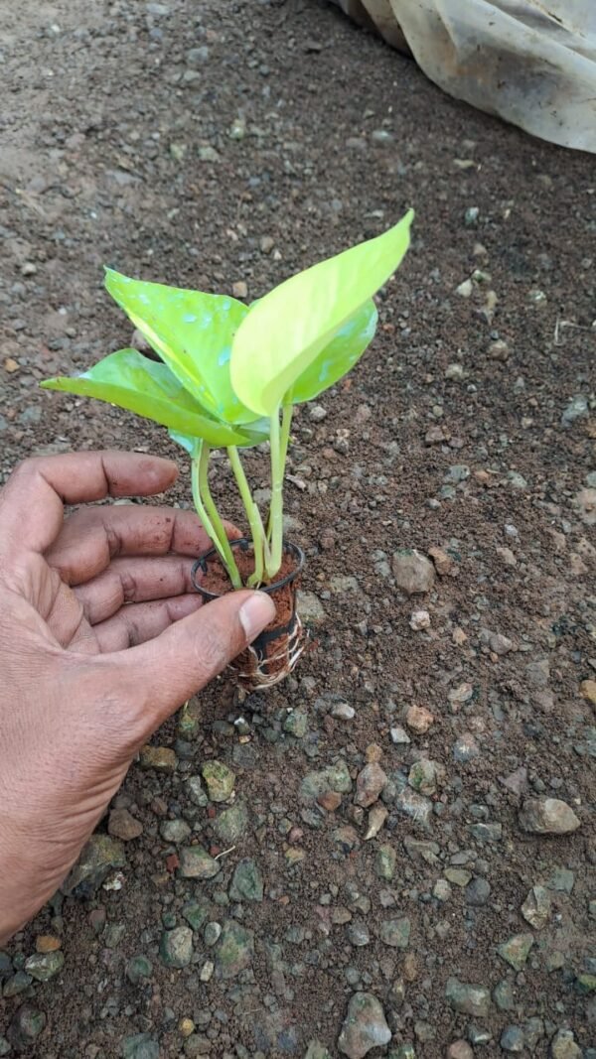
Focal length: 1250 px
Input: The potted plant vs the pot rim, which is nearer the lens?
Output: The potted plant
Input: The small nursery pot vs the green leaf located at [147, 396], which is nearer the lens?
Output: The green leaf
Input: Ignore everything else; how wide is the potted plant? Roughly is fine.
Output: Approximately 0.14 m
